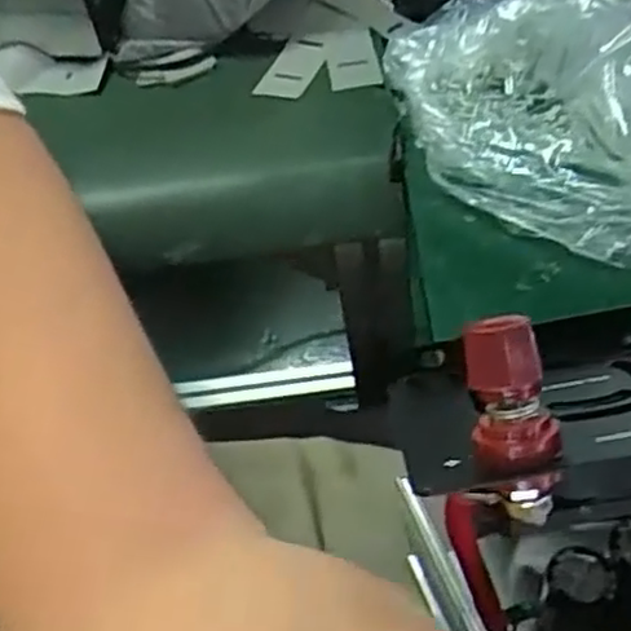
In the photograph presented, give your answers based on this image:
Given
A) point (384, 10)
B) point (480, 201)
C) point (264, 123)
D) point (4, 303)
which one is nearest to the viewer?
point (4, 303)

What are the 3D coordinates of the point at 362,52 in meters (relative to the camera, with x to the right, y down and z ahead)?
(0.024, -0.134, 0.437)

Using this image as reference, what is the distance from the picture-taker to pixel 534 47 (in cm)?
40.3

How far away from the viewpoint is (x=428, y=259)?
14.68 inches

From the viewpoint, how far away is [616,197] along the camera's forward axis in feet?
1.117

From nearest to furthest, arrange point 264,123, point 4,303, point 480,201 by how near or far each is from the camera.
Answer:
point 4,303 → point 480,201 → point 264,123

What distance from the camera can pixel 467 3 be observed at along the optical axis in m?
0.432

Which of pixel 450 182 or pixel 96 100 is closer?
pixel 450 182

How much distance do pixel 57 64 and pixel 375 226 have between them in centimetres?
20.6

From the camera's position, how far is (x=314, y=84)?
1.410ft

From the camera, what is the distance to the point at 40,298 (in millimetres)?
255

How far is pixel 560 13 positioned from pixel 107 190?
0.225 meters

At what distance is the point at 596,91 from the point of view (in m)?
0.388

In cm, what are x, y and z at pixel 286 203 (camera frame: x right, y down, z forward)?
(-1.3, -5.1, 39.6)

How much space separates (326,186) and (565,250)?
11.2 centimetres

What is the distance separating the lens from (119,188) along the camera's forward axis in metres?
0.404

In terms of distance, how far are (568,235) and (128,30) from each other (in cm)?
26.2

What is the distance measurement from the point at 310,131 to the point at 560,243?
0.132 meters

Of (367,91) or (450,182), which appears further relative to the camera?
(367,91)

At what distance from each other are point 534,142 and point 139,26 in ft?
0.736

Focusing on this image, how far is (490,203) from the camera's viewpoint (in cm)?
36.2

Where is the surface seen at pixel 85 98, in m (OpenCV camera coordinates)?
(-0.117, -0.110, 0.445)
